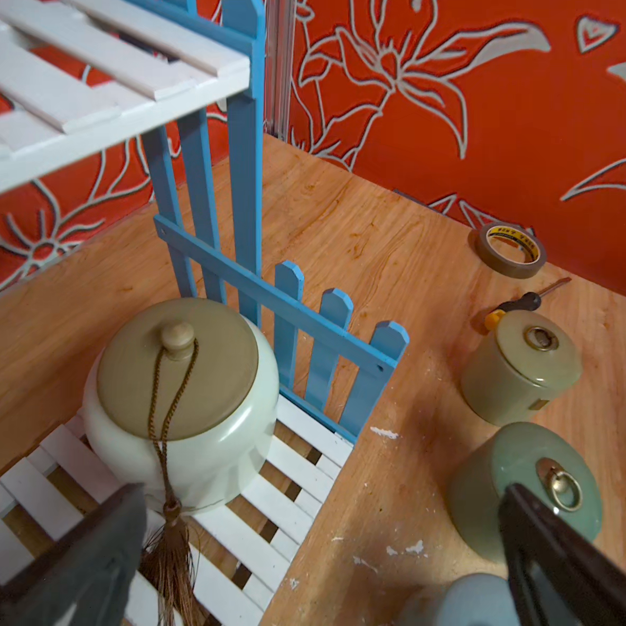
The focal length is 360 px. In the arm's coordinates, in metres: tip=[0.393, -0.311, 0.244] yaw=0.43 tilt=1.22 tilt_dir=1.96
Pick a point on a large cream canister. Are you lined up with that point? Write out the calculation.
Large cream canister: at (522, 367)
Where the gripper would land, going straight down: (281, 594)
Error right in the picture ≈ 0.198 m
Error up in the picture ≈ 0.144 m
Picture right, in the arm's axes = (cos(yaw), sin(yaw)) = (cos(0.43), sin(0.43)) = (0.909, 0.417)
Picture up, in the arm's axes = (-sin(yaw), cos(yaw)) = (-0.417, 0.909)
Move = error right × picture right + error up × picture up = 0.198 × (0.909, 0.417) + 0.144 × (-0.417, 0.909) = (0.120, 0.213) m
Goal = tip + move = (0.393, -0.311) + (0.120, 0.213) = (0.513, -0.098) m
Length of the move = √(0.120² + 0.213²) = 0.244 m
Lined up (within 0.02 m)? 0.244 ≥ 0.02, so no
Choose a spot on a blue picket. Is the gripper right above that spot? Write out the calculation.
Blue picket: at (287, 270)
Where the gripper would land, going straight down: (281, 594)
Error right in the picture ≈ -0.014 m
Error up in the picture ≈ 0.145 m
Picture right, in the arm's axes = (cos(yaw), sin(yaw)) = (cos(0.43), sin(0.43)) = (0.909, 0.417)
Picture up, in the arm's axes = (-sin(yaw), cos(yaw)) = (-0.417, 0.909)
Move = error right × picture right + error up × picture up = -0.014 × (0.909, 0.417) + 0.145 × (-0.417, 0.909) = (-0.073, 0.126) m
Goal = tip + move = (0.393, -0.311) + (-0.073, 0.126) = (0.320, -0.185) m
Length of the move = √((-0.073)² + 0.126²) = 0.146 m
Lined up (within 0.02 m)? 0.146 ≥ 0.02, so no
